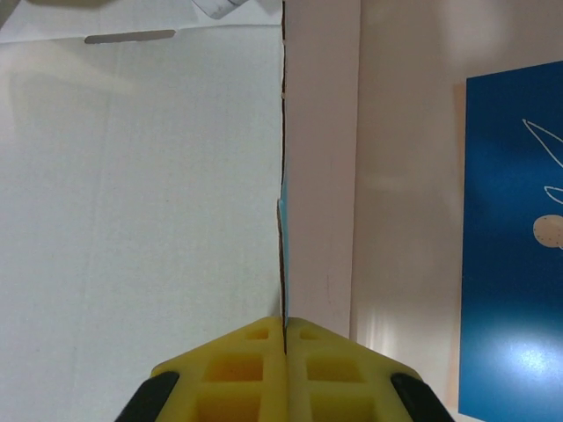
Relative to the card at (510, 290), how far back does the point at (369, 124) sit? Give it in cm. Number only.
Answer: 10.7
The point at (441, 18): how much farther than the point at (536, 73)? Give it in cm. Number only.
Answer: 6.1
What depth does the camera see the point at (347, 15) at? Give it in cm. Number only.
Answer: 44.3
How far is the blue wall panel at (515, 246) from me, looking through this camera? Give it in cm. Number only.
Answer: 39.6
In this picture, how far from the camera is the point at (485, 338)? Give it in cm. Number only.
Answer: 40.7
